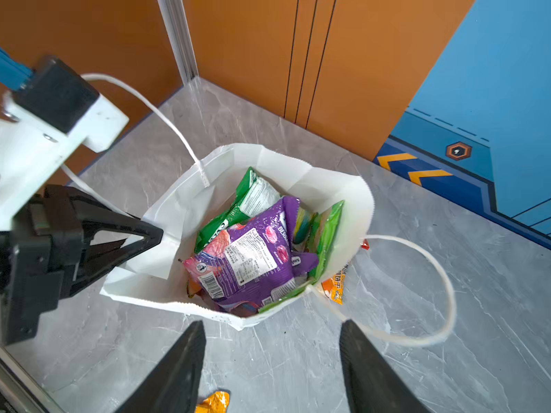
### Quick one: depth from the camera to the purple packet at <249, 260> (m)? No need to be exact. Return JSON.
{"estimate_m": 0.28}

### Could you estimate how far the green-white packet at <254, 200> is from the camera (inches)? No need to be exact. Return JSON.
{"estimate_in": 12}

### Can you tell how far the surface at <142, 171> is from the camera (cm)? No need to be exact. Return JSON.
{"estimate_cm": 55}

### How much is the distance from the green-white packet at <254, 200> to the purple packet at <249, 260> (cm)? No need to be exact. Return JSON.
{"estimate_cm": 7}

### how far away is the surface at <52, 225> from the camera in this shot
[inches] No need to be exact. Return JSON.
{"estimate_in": 5}

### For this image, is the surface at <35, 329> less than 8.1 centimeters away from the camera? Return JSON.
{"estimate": false}

